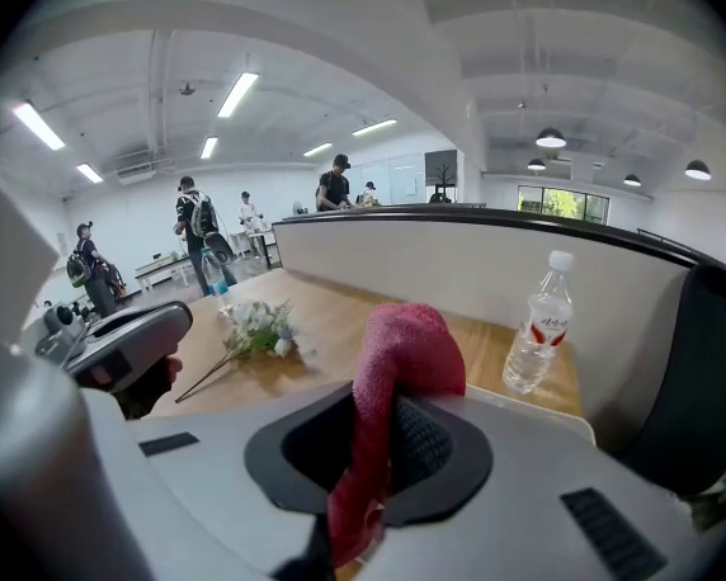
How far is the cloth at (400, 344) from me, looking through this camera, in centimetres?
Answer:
9.4 cm.
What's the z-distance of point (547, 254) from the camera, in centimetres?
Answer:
27.6 cm.
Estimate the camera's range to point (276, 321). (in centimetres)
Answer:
38.9 cm.
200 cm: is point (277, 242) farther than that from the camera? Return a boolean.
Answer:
False
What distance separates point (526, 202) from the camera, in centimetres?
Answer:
395.8 cm.
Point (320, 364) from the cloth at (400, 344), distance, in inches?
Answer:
12.5 in.
